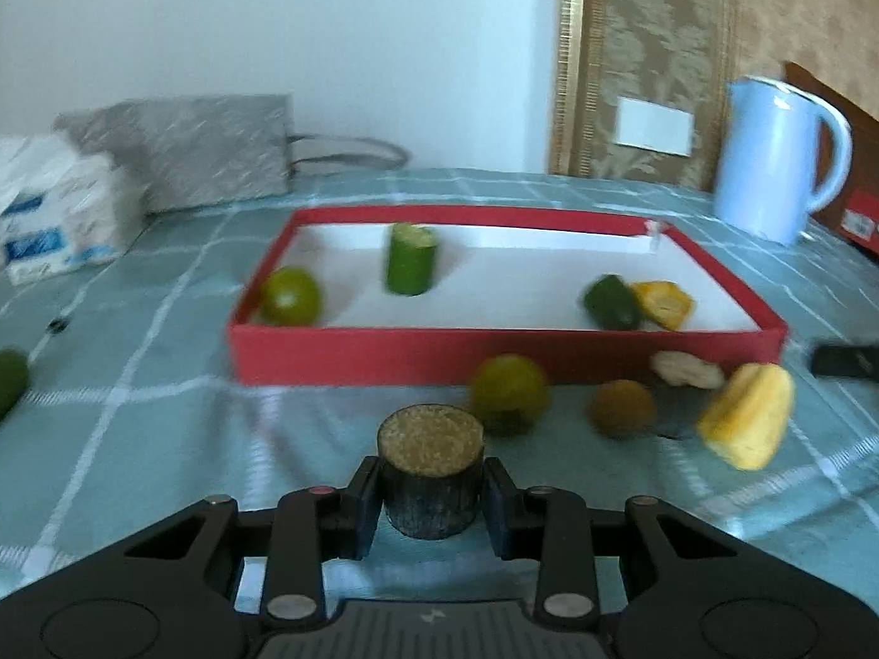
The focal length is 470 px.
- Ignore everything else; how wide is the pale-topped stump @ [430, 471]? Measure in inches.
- Approximately 1.1 inches.
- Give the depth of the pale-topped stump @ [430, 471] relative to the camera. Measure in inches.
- 5.0 inches or so.
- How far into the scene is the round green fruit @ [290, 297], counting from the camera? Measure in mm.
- It's 240 millimeters away.
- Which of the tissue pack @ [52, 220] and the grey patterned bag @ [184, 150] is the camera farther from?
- I think the grey patterned bag.
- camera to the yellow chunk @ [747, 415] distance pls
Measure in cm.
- I'd say 16.9 centimeters.
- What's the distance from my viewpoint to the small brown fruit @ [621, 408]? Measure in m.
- 0.189 meters.
